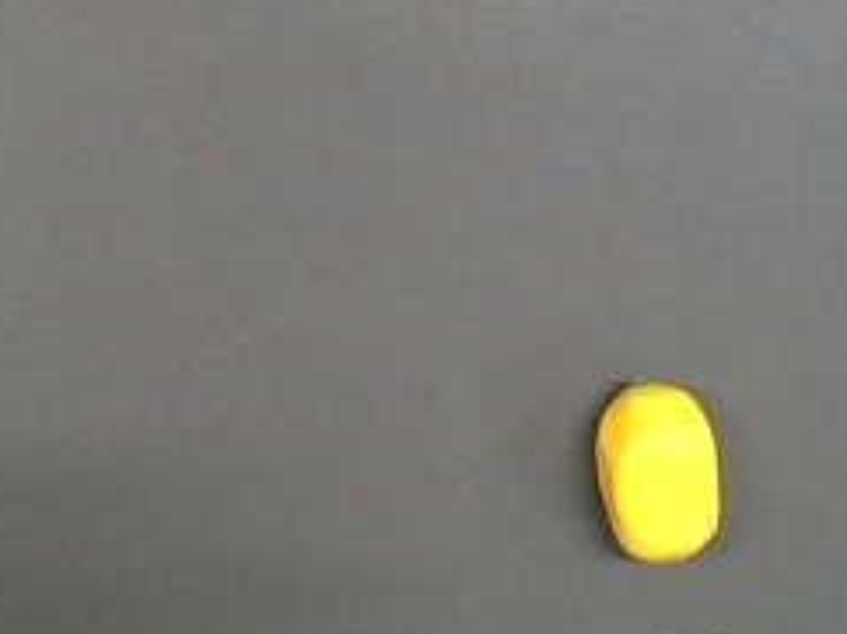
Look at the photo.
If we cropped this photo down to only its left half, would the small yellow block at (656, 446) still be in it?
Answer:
no
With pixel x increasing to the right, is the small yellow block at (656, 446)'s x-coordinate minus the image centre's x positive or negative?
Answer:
positive
